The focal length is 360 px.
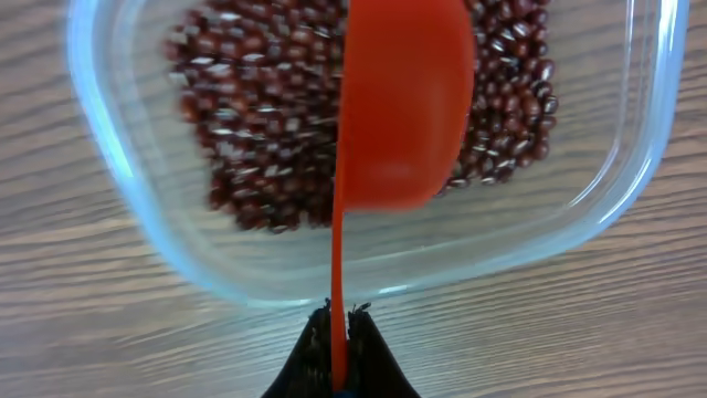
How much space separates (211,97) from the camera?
4.98 inches

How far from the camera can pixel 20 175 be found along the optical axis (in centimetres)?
17.4

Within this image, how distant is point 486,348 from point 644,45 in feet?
0.606

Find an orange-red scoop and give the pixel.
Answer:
(393, 111)

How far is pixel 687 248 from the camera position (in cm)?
20.5

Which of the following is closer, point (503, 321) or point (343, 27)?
point (343, 27)

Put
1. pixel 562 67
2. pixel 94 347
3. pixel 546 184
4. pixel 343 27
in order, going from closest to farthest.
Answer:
pixel 343 27 → pixel 562 67 → pixel 546 184 → pixel 94 347

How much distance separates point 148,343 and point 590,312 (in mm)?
271

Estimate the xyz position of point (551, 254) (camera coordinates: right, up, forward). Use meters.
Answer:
(0.115, -0.033, 0.203)

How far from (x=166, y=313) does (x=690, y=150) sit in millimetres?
299

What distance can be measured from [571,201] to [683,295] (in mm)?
106

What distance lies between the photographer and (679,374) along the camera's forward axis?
242 millimetres

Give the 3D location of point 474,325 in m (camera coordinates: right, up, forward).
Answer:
(0.076, -0.079, 0.220)

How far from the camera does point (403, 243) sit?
0.197 metres

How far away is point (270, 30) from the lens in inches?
4.89

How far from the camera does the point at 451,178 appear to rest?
150 mm

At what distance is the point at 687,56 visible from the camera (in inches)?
6.56

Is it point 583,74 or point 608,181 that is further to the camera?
point 608,181
